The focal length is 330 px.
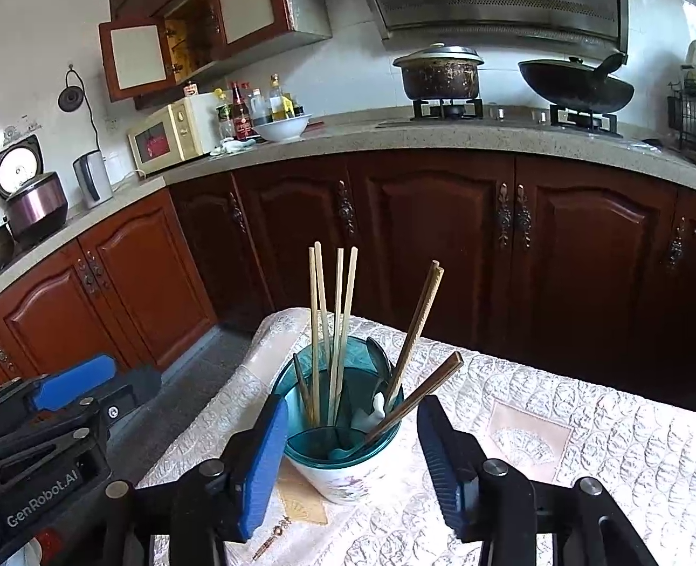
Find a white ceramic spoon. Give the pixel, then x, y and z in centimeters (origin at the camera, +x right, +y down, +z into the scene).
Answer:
(373, 418), at (2.2, 11.7, 27.2)

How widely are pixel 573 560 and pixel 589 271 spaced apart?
0.779 m

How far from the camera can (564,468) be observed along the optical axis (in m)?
0.262

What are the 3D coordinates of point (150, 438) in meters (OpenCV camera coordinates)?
(-0.771, 0.579, 1.015)

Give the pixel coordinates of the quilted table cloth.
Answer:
(663, 485)

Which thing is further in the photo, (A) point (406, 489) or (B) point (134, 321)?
(B) point (134, 321)

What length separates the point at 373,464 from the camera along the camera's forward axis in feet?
0.784

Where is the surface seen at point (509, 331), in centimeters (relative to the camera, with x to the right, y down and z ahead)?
(43.5, 12.0, 81.4)

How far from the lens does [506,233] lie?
27.44 inches

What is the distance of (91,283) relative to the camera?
90.6cm

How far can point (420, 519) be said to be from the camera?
0.862ft

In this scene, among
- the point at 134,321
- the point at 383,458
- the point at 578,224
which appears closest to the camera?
the point at 383,458

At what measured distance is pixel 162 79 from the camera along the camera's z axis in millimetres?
1145

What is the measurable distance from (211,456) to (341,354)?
9.21 inches

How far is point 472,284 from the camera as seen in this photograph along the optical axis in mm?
810

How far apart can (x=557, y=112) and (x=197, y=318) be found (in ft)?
5.097

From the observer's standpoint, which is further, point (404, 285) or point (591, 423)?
point (404, 285)

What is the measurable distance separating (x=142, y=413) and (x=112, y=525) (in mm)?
1428

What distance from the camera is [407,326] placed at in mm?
978
